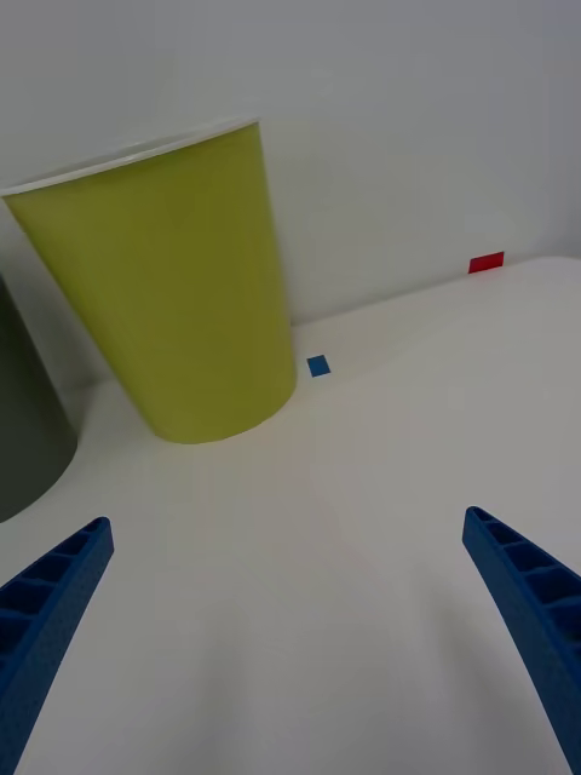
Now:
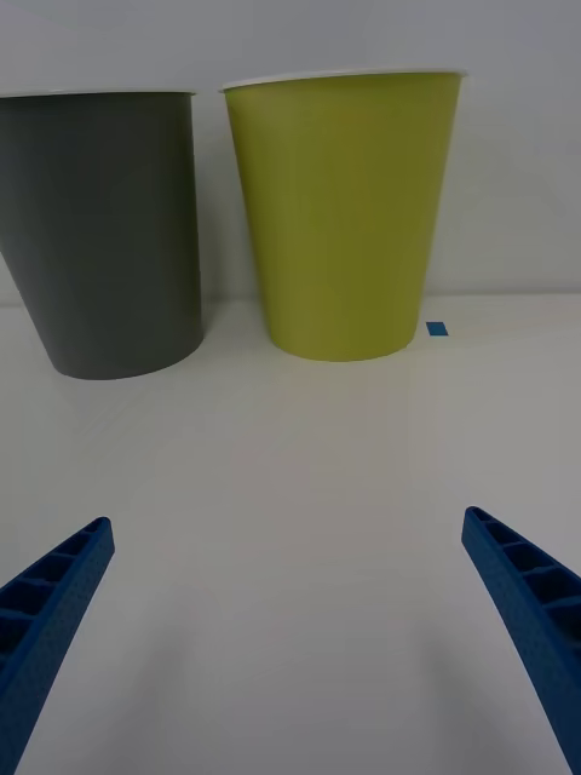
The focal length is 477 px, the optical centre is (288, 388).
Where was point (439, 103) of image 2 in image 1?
[240, 163]
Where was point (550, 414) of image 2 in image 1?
[437, 452]
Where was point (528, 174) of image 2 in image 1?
[367, 185]
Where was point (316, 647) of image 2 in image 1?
out of view
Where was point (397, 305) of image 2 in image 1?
[265, 366]
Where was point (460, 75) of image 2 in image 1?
[252, 124]
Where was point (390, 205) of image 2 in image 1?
[221, 277]
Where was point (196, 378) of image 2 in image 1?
[75, 502]
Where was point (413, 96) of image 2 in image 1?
[206, 167]
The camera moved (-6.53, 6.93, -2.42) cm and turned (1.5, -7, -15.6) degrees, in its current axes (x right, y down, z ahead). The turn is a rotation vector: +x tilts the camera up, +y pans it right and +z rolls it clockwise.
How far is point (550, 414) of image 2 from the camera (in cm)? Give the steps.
In image 1: (437, 452)
Lens distortion: small
Corrected for the turn = (437, 452) rotated by (-1.5, 7, 15.6) degrees = (478, 516)
Disparity in y = 516 − 414 = 102 px
Pixels from centre = 516 − 388 = 128 px
Depth = (focal length × move down − pixels from centre × move ahead) / disparity = (477 × 6.93 − 128 × (-2.42)) / 102 = (3305.61 − (-309.76)) / 102 = 3615.37 / 102 = 35.4 cm
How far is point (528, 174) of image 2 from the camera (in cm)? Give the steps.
In image 1: (367, 185)
Lens distortion: small
Corrected for the turn = (367, 185) rotated by (-1.5, 7, 15.6) degrees = (479, 230)
Disparity in y = 230 − 174 = 56 px
Pixels from centre = 230 − 388 = -158 px
Depth = (focal length × move down − pixels from centre × move ahead) / disparity = (477 × 6.93 − (-158) × (-2.42)) / 56 = (3305.61 − 382.36) / 56 = 2923.25 / 56 = 52.2 cm
